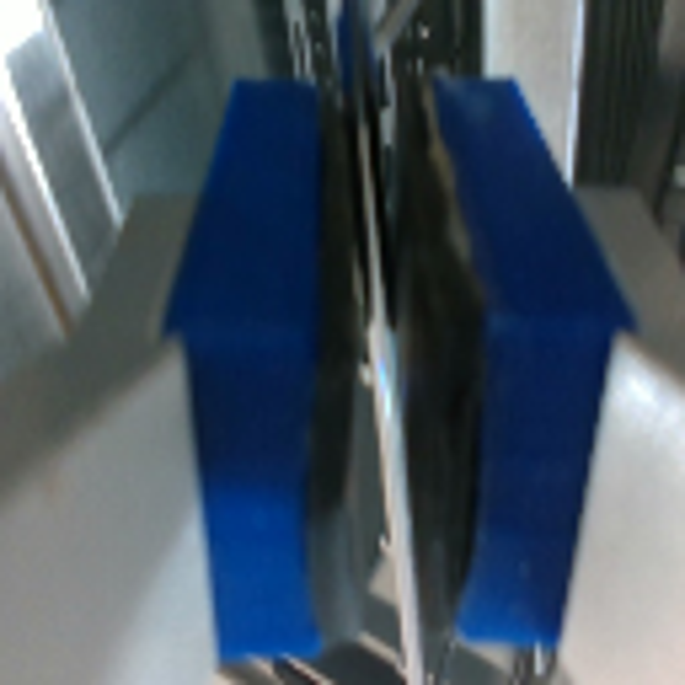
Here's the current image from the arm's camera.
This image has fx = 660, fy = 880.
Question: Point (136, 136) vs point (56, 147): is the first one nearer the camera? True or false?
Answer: false

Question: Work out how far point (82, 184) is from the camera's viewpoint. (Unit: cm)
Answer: 12.9 cm

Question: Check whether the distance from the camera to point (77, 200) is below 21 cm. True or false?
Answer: true

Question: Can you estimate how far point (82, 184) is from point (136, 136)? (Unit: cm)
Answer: 2.2 cm

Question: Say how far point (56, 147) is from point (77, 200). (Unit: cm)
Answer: 0.9 cm

